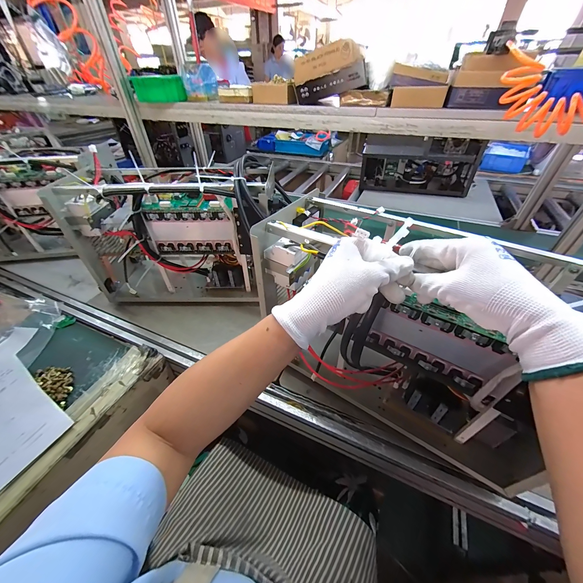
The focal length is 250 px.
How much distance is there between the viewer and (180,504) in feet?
1.676

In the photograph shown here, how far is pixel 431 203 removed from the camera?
1.280 metres

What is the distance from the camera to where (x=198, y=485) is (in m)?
0.544

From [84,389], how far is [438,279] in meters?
0.649

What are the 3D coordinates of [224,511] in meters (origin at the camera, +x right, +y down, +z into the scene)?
(-0.138, 0.454, 0.521)

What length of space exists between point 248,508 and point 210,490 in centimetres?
8.9

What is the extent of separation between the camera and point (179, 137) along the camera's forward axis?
152.1cm

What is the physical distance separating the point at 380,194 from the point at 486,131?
722 millimetres

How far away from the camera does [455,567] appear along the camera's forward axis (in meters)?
0.766

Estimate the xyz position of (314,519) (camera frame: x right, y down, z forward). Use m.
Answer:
(0.048, 0.467, 0.517)

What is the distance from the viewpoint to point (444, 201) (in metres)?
1.268

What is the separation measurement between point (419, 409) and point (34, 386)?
0.728 m

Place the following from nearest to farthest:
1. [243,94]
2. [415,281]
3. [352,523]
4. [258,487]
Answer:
1. [415,281]
2. [352,523]
3. [258,487]
4. [243,94]

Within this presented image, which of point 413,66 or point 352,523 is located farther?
point 413,66

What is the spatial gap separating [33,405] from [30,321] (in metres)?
0.270

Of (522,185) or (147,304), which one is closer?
(147,304)

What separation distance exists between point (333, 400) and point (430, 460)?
179 mm

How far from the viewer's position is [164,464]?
23.9 centimetres

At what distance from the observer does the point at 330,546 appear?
1.544 ft

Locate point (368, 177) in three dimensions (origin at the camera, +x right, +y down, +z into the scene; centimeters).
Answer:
(41.9, -61.9, 137.3)

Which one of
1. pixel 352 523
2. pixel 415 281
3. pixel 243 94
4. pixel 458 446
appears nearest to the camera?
pixel 415 281

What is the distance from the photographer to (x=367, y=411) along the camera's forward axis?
471mm

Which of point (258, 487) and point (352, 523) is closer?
point (352, 523)
